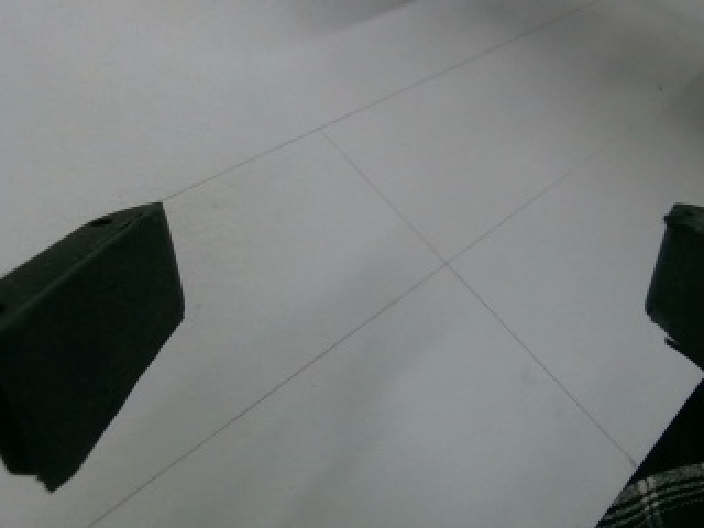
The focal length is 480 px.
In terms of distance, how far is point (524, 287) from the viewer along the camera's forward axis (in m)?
0.208

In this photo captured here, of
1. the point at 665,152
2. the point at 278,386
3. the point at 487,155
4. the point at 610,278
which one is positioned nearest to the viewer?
the point at 278,386

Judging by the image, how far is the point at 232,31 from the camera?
0.859 ft

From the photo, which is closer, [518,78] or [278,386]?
[278,386]

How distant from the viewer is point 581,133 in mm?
263

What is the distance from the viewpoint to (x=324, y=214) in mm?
212

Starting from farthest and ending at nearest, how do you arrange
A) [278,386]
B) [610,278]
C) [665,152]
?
[665,152], [610,278], [278,386]

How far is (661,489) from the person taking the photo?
0.197 metres

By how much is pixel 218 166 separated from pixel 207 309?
0.069 metres

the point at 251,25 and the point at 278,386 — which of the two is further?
the point at 251,25

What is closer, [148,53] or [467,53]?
[148,53]

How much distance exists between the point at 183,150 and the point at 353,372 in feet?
0.410

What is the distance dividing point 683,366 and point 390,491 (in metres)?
0.141

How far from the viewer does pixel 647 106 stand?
28.5cm

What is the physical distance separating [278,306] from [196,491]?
0.068 meters

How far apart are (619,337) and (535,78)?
16.5 centimetres

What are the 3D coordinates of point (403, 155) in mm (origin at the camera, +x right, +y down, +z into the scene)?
(26, -54, 236)

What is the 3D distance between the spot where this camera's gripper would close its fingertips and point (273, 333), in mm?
90

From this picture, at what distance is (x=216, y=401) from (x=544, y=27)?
305mm

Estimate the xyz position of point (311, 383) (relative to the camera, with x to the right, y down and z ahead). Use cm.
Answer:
(-1.4, 4.3, 17.4)

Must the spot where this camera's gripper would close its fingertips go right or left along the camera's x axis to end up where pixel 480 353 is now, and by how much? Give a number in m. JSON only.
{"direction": "right", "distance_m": 0.041}

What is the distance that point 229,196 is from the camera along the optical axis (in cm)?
20.9

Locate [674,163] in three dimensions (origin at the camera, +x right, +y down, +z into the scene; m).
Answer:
(0.186, -0.058, 0.263)

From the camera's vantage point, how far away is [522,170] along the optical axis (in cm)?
24.2

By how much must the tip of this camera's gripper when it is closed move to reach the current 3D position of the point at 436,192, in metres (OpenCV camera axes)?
(0.029, -0.030, 0.120)

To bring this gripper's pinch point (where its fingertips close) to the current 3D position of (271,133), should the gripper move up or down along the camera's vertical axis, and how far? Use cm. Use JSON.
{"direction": "up", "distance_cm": 5.8}

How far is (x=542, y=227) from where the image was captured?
0.741 ft
